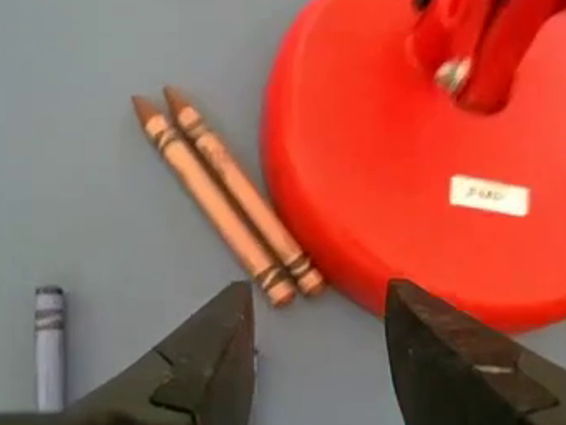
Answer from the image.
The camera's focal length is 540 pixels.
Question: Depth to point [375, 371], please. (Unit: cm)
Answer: Roughly 18.1 cm from the viewpoint.

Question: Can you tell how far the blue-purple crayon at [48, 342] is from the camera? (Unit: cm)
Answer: I'd estimate 16.2 cm.

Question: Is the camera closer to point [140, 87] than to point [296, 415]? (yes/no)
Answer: no

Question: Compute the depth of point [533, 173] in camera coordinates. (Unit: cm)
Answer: It's about 18.3 cm away.

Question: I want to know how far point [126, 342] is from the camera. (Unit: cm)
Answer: 17.2 cm, roughly.

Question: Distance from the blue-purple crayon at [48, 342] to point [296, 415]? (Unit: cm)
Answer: About 8.1 cm.

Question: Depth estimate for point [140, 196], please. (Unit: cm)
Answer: The camera is 18.8 cm from point [140, 196].

